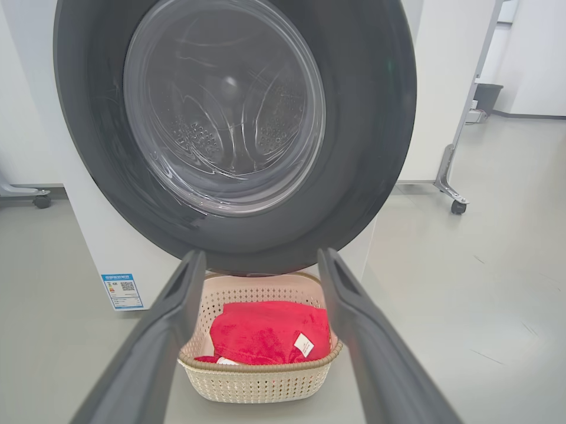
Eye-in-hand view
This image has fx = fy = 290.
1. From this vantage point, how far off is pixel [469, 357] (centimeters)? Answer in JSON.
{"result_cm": 66.1}
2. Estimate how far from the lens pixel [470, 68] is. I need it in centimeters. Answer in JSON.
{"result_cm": 109.2}
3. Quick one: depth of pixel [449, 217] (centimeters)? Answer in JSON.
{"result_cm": 122.7}
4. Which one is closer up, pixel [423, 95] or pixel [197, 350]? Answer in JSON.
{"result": "pixel [197, 350]"}
